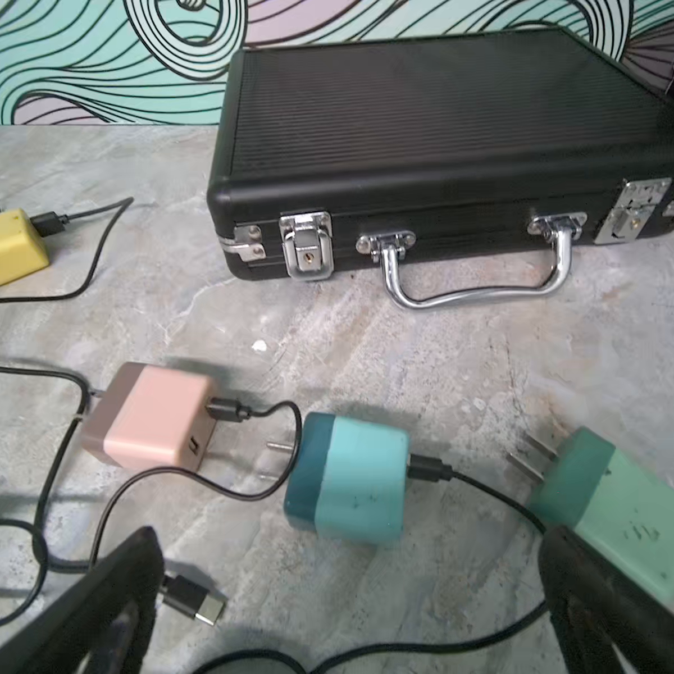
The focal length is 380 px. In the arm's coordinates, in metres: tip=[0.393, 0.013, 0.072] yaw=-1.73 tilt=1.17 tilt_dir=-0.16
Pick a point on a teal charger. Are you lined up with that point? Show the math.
Teal charger: at (349, 476)
Where the gripper would land if lowered straight down: (342, 593)
Error right in the image ≈ 0.003 m
Error up in the image ≈ 0.032 m
Image right, in the arm's axes = (cos(yaw), sin(yaw)) = (cos(-1.73), sin(-1.73)) = (-0.159, -0.987)
Image up, in the arm's axes = (-sin(yaw), cos(yaw)) = (0.987, -0.159)
Move = error right × image right + error up × image up = 0.003 × (-0.159, -0.987) + 0.032 × (0.987, -0.159) = (0.031, -0.008) m
New position = tip + move = (0.393, 0.013) + (0.031, -0.008) = (0.424, 0.005) m
Distance to move = √(0.031² + (-0.008)²) = 0.032 m
Lined up (within 0.02 m)? 0.032 ≥ 0.02, so no
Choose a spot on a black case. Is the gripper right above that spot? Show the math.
Black case: at (446, 139)
Where the gripper would land if lowered straight down: (342, 593)
Error right in the image ≈ 0.061 m
Error up in the image ≈ 0.203 m
Image right, in the arm's axes = (cos(yaw), sin(yaw)) = (cos(-1.73), sin(-1.73)) = (-0.159, -0.987)
Image up, in the arm's axes = (-sin(yaw), cos(yaw)) = (0.987, -0.159)
Move = error right × image right + error up × image up = 0.061 × (-0.159, -0.987) + 0.203 × (0.987, -0.159) = (0.191, -0.092) m
New position = tip + move = (0.393, 0.013) + (0.191, -0.092) = (0.584, -0.079) m
Distance to move = √(0.191² + (-0.092)²) = 0.212 m
Lined up (within 0.02 m)? 0.212 ≥ 0.02, so no
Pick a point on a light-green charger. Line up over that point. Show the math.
Light-green charger: at (596, 495)
Where the gripper would land if lowered straight down: (342, 593)
Error right in the image ≈ 0.094 m
Error up in the image ≈ 0.026 m
Image right, in the arm's axes = (cos(yaw), sin(yaw)) = (cos(-1.73), sin(-1.73)) = (-0.159, -0.987)
Image up, in the arm's axes = (-sin(yaw), cos(yaw)) = (0.987, -0.159)
Move = error right × image right + error up × image up = 0.094 × (-0.159, -0.987) + 0.026 × (0.987, -0.159) = (0.011, -0.097) m
New position = tip + move = (0.393, 0.013) + (0.011, -0.097) = (0.404, -0.084) m
Distance to move = √(0.011² + (-0.097)²) = 0.098 m
Lined up already (within 0.02 m)? 0.098 ≥ 0.02, so no
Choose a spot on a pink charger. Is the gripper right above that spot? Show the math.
Pink charger: at (150, 424)
Where the gripper would land if lowered straight down: (342, 593)
Error right in the image ≈ -0.081 m
Error up in the image ≈ 0.053 m
Image right, in the arm's axes = (cos(yaw), sin(yaw)) = (cos(-1.73), sin(-1.73)) = (-0.159, -0.987)
Image up, in the arm's axes = (-sin(yaw), cos(yaw)) = (0.987, -0.159)
Move = error right × image right + error up × image up = -0.081 × (-0.159, -0.987) + 0.053 × (0.987, -0.159) = (0.065, 0.072) m
New position = tip + move = (0.393, 0.013) + (0.065, 0.072) = (0.458, 0.085) m
Distance to move = √(0.065² + 0.072²) = 0.097 m
Lined up (within 0.02 m)? 0.097 ≥ 0.02, so no
